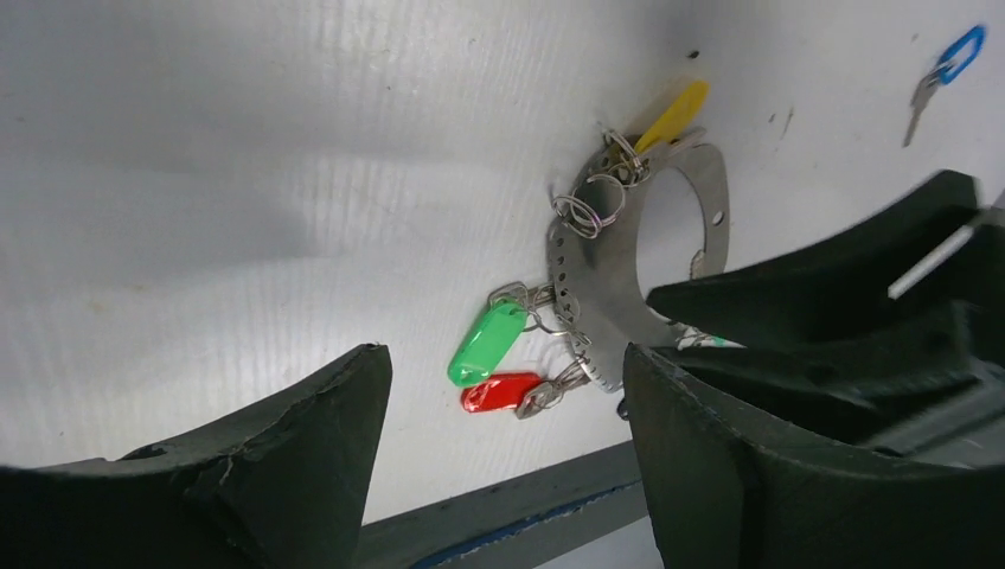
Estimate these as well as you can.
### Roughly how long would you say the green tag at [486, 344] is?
~1.9 inches

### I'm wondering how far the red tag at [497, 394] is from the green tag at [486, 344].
~1.5 inches

